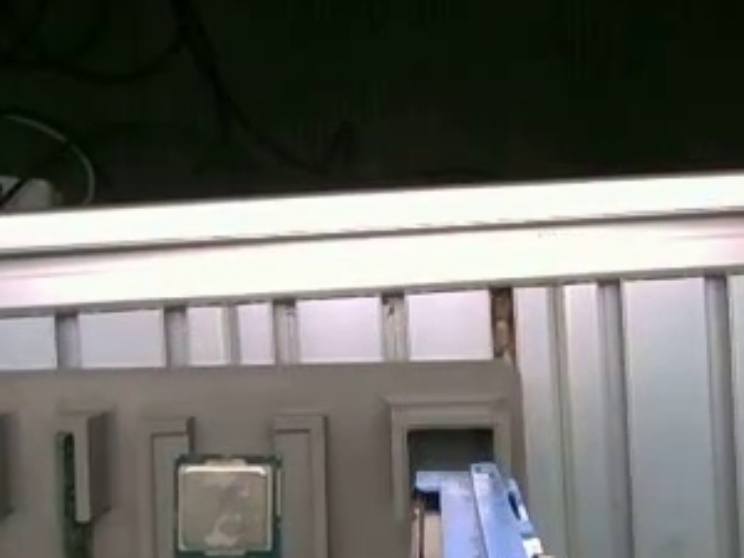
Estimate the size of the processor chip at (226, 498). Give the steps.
Real size ≈ 3.5 cm
Edges: (226, 457), (226, 556)
Size in pixels = 556 − 457 = 99 px
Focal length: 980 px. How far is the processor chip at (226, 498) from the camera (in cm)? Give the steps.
Distance from the camera = focal length × real size / size in pixels = 980 × 3.5 / 99 = 34.6 cm
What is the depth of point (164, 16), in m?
1.17
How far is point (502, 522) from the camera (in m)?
0.20
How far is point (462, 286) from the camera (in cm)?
36.0
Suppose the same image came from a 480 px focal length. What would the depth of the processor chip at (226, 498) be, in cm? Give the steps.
Distance from the camera = focal length × real size / size in pixels = 480 × 3.5 / 99 = 17.0 cm
